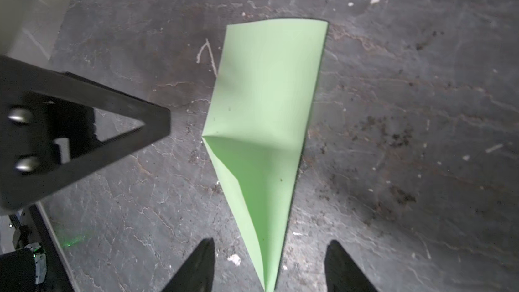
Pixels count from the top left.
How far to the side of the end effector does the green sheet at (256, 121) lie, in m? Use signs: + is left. +0.010
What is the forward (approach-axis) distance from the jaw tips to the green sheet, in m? 0.102
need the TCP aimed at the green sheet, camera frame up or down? up
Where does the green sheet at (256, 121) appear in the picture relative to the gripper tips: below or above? above
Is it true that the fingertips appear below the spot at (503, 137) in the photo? yes
